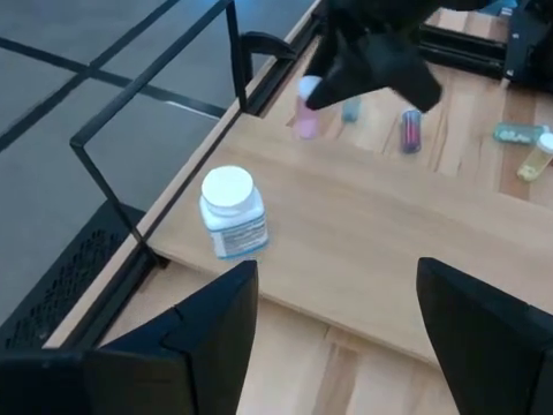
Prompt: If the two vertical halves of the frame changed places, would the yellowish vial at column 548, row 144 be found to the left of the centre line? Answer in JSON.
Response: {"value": "yes"}

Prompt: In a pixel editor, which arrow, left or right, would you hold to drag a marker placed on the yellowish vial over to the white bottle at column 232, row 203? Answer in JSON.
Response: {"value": "left"}

